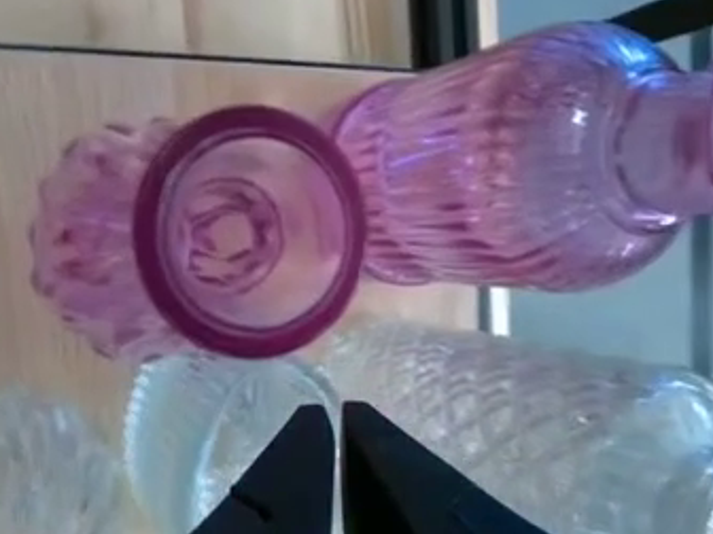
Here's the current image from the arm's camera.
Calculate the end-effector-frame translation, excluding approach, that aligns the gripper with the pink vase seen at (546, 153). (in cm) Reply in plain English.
Getting the TCP in line with the pink vase seen at (546, 153) takes 4.6cm to the right and 3.7cm up.
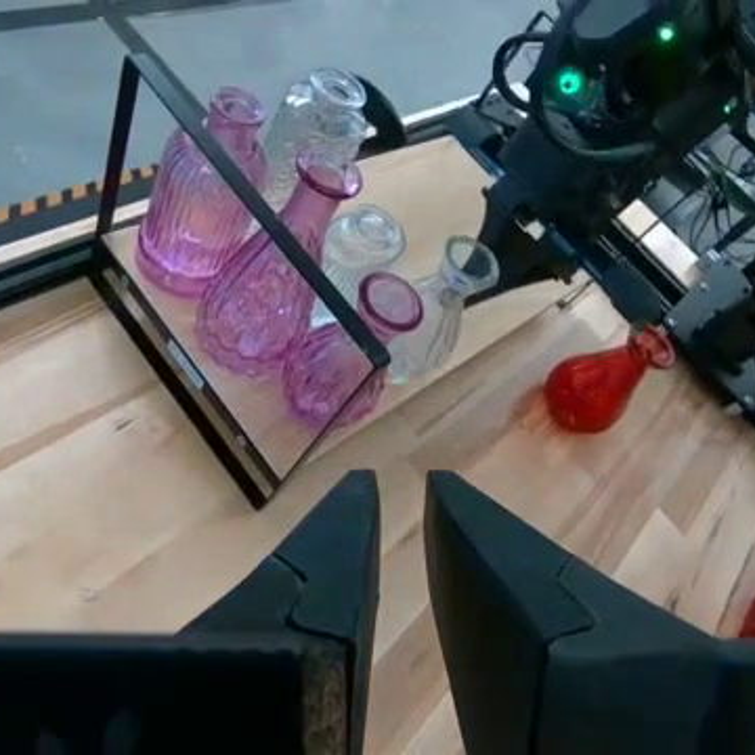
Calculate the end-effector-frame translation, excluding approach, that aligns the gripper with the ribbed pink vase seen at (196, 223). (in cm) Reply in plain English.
Getting the TCP in line with the ribbed pink vase seen at (196, 223) takes 9.8cm to the left and 0.8cm up.
